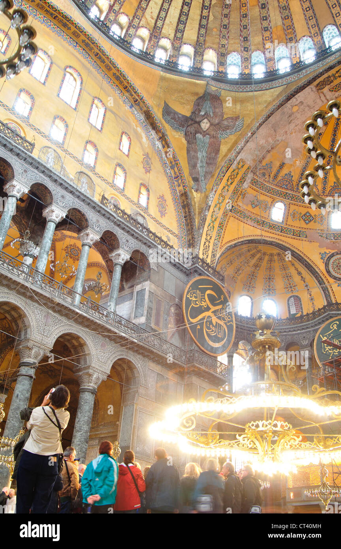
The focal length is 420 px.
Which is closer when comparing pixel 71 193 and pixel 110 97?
pixel 71 193

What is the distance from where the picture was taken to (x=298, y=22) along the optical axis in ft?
47.1

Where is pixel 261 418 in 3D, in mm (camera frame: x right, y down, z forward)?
(2753, 4331, 12742)

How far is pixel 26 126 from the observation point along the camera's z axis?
10086 mm

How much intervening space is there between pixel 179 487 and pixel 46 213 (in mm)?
7748

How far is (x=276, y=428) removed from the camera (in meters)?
7.20

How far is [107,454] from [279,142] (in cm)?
1415

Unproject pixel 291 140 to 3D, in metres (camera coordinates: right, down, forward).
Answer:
(4.39, -4.89, 15.40)

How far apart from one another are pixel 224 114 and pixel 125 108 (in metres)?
3.57

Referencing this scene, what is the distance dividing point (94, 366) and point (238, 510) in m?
5.89

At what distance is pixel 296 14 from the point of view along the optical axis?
14.3 meters

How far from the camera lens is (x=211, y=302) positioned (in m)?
13.2

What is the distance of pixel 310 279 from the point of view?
16406mm

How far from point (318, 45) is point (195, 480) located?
14697 millimetres

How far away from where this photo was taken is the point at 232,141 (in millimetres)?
14875

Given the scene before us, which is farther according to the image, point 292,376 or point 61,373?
point 292,376

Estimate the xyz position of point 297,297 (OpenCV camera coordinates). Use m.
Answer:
(5.03, 0.90, 16.72)

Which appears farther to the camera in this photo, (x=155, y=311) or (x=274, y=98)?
(x=274, y=98)

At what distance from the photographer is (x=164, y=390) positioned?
11.1 meters

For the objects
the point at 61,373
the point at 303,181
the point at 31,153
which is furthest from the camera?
the point at 61,373

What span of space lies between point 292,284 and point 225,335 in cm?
506

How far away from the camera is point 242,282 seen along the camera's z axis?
1736 cm

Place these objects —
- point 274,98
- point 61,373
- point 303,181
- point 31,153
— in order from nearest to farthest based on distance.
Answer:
1. point 303,181
2. point 31,153
3. point 61,373
4. point 274,98
